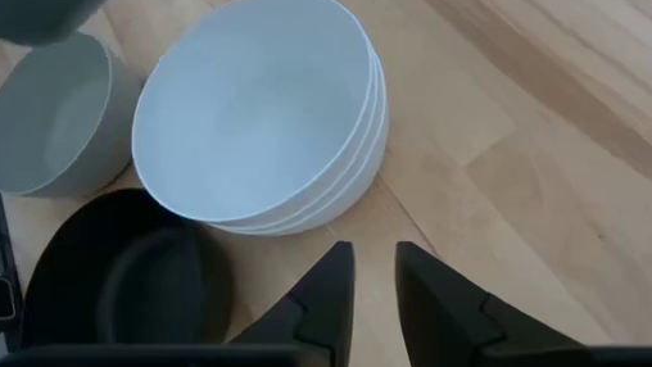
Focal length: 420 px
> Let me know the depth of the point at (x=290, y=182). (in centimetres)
Roughly 30.2cm from the viewpoint.
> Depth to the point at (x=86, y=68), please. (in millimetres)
I'd say 428mm.
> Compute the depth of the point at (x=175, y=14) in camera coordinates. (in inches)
It's about 17.2in away.
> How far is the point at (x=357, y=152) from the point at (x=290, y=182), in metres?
The distance is about 0.087m.
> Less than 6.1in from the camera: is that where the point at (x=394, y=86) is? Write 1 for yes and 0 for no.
0
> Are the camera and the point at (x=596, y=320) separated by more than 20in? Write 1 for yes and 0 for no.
0
